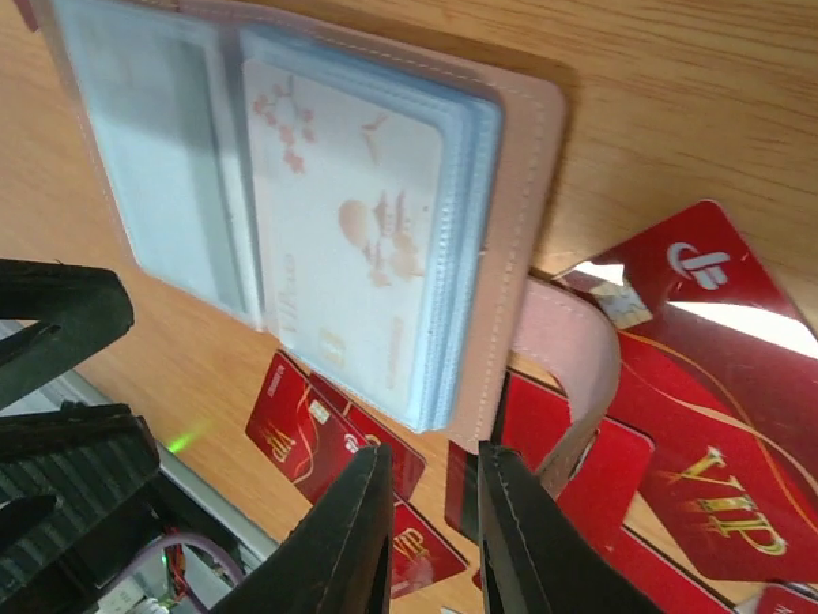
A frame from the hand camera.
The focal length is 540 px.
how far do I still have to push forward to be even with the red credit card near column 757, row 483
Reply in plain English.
Close to 1.0 centimeters.
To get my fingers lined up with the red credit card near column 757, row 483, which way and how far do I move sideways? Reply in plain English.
About 6.6 centimeters right, I think.
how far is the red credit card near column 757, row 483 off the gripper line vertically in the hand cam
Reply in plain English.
About 1.3 centimeters down.
